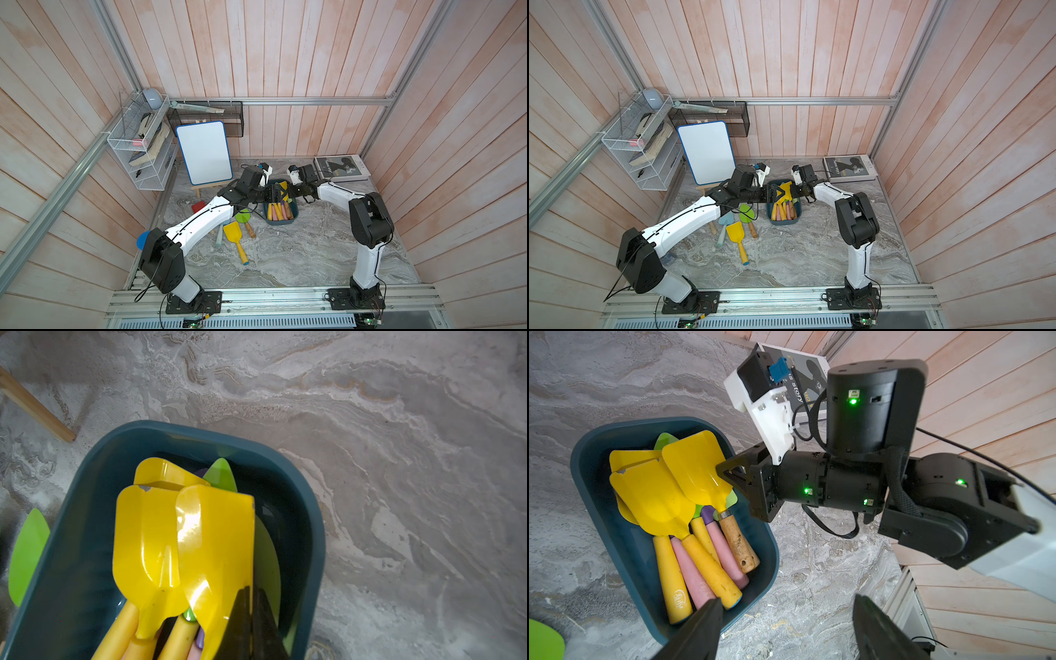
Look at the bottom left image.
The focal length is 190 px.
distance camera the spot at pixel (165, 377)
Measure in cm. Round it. 21 cm
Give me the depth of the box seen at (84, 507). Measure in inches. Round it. 5 in
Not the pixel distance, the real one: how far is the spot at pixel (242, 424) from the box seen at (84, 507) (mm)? 140 mm
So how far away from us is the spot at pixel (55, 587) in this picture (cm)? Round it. 12 cm
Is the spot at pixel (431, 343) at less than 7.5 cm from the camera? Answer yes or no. No
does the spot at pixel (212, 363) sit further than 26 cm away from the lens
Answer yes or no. No
